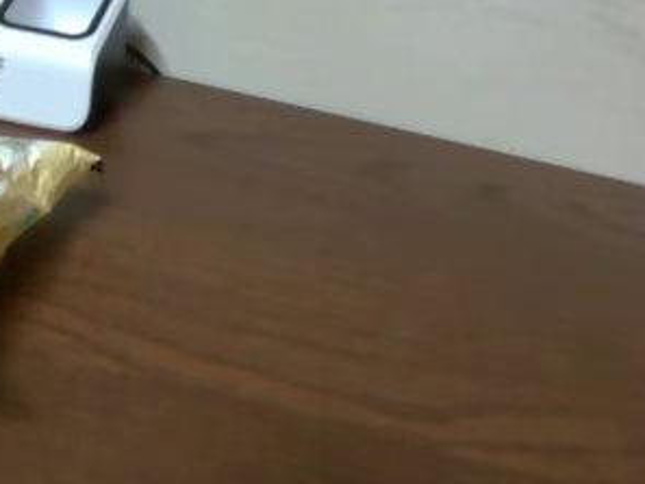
(1) distance camera the surface at (98, 57)
Solution: I'd say 47.7 centimeters.
(2) Estimate the real-world distance between the surface at (55, 44) and the surface at (583, 385).
Solution: Best guess: 39.3 centimeters.
(3) The surface at (55, 44) or the surface at (257, 66), farther from camera?
Solution: The surface at (257, 66), it's more distant.
(4) What's the distance from my viewpoint to the surface at (583, 385)?
Solution: Around 38.4 centimeters.
(5) How far does the surface at (507, 300) lie from the point of view of this shot?
Solution: It's roughly 43.5 centimeters from the lens.
(6) the camera and the surface at (222, 348) less than 83 centimeters apart?
Solution: yes
(7) How far from the camera would you say the surface at (135, 42) is?
Solution: It's roughly 60.6 centimeters from the lens.
